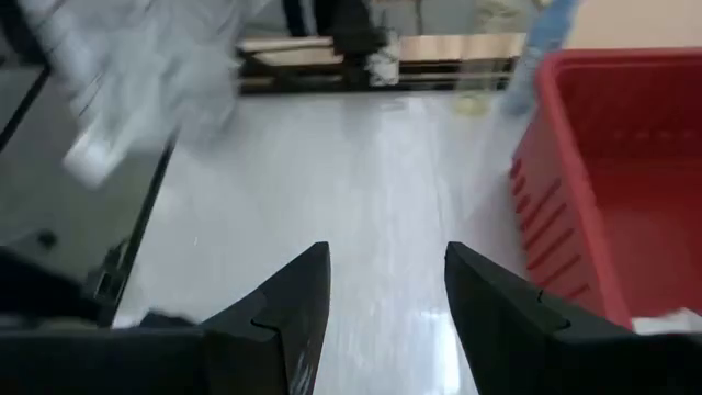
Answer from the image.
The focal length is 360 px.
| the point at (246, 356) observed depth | 4.6 centimetres |
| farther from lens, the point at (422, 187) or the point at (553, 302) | The point at (422, 187) |
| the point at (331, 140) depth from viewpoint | 67.5 centimetres |
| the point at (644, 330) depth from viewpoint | 45.1 centimetres |
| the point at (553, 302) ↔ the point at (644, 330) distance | 53.1 centimetres |
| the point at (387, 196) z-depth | 61.1 centimetres |
